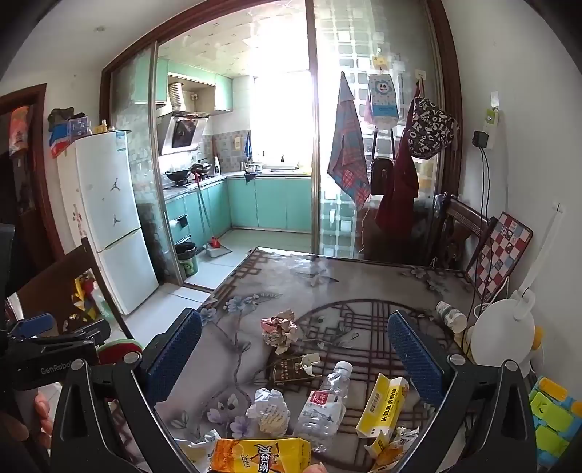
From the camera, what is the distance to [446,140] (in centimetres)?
73.2

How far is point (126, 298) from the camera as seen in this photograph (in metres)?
1.449

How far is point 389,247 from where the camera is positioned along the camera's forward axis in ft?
3.879

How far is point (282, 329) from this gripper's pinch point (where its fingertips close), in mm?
324

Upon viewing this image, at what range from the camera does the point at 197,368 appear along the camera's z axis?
0.373 m

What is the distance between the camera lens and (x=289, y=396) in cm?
32.9

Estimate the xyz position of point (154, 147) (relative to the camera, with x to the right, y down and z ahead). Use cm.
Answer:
(-107.1, -76.9, 139.2)

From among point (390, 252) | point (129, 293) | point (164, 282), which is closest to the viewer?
point (390, 252)

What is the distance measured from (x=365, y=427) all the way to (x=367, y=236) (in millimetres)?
1064

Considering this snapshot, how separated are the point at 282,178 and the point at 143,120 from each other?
68.48 inches

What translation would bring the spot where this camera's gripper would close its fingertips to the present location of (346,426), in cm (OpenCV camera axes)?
(8.7, 25.4, 13.7)

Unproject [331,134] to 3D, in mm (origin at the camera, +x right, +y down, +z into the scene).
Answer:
(208, -578, 1058)

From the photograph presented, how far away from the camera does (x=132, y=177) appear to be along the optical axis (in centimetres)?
158.6

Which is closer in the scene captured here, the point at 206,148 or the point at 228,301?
the point at 228,301

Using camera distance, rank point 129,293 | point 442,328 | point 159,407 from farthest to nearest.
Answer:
point 129,293 > point 442,328 > point 159,407

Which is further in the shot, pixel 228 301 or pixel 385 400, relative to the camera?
pixel 228 301

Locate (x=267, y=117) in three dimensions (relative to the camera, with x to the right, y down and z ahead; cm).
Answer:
(-35.5, -186.2, 286.9)

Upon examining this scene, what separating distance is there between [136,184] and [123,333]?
1.276 meters

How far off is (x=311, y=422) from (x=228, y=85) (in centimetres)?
371.8

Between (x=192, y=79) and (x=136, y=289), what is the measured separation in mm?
2427

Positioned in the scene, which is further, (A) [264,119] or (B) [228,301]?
(A) [264,119]

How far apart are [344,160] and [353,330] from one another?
83.4cm

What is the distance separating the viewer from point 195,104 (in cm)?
253.7

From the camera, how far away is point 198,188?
2.138 meters

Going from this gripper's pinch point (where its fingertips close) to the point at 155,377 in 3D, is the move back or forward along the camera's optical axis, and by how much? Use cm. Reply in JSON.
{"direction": "back", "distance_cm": 7.0}

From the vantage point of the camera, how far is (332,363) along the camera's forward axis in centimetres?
39.2

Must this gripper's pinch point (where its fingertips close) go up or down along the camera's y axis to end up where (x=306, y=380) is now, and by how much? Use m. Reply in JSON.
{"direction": "down", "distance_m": 0.199}
